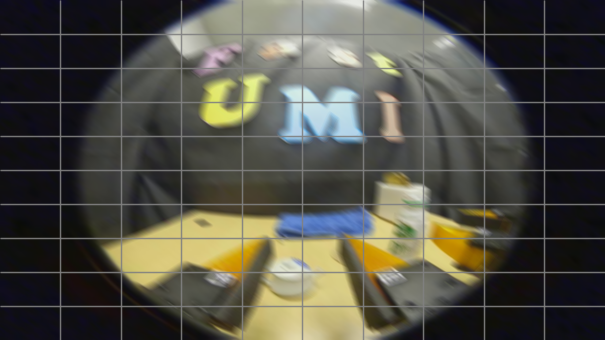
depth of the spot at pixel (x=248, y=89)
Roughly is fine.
25 in from the camera.

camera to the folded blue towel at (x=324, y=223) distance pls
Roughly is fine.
The folded blue towel at (x=324, y=223) sits about 19 in away.

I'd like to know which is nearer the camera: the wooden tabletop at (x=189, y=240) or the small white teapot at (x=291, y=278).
That's the small white teapot.

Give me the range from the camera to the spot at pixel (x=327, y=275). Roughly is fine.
Depth: 10 in.

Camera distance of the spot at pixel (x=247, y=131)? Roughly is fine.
It's 25 in away.

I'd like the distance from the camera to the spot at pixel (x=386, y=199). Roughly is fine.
I'd say 21 in.

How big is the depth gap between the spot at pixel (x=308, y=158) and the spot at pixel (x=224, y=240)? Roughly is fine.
That's about 10 in.

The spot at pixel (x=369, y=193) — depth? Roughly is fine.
Roughly 26 in from the viewpoint.

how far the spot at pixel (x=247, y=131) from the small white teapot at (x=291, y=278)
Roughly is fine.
Roughly 26 in.

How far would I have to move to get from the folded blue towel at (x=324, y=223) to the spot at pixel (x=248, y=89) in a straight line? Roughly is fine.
Approximately 31 in.

